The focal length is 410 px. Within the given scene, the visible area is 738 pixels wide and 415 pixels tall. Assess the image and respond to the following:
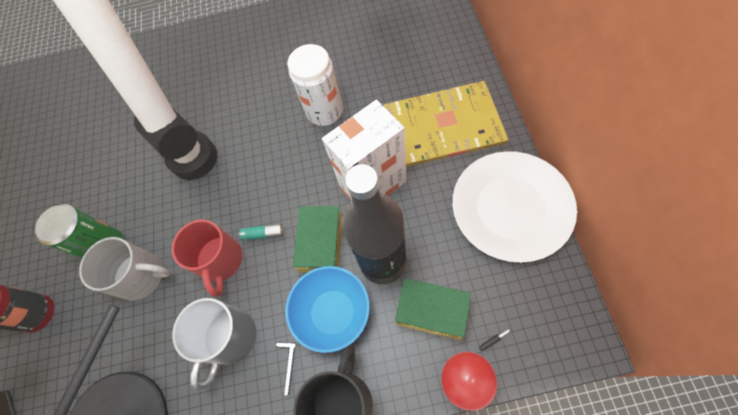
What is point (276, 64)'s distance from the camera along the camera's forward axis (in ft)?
2.816

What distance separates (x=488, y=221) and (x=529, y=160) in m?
0.127

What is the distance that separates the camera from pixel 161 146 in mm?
660

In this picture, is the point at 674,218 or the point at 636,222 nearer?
the point at 674,218

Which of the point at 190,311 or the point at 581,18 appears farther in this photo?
the point at 190,311

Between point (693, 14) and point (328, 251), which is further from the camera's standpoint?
point (328, 251)

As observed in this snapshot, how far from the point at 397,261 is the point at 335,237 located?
12.7 centimetres

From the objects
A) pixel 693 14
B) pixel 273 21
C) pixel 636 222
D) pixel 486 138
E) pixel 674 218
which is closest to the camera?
pixel 693 14

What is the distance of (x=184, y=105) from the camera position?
33.10 inches

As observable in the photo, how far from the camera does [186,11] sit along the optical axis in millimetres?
1831

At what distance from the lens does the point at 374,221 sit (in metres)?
0.455

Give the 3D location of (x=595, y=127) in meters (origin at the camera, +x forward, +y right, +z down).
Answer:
(0.569, 0.310, -0.110)

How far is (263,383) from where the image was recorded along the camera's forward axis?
621mm

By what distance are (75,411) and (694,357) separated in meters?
0.838

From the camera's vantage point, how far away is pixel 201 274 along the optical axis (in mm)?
644

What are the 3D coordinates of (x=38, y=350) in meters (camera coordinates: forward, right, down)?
(0.675, -0.538, 0.233)

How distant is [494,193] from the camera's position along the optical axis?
2.284 ft

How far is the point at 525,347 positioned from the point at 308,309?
0.328 meters

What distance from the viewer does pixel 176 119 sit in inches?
26.35

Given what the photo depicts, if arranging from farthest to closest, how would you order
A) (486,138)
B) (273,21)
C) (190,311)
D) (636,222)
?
(273,21) → (486,138) → (190,311) → (636,222)

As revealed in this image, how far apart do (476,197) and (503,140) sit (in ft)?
0.385

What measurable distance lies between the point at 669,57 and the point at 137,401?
0.804m

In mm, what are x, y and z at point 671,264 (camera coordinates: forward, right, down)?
(483, 352, 67)
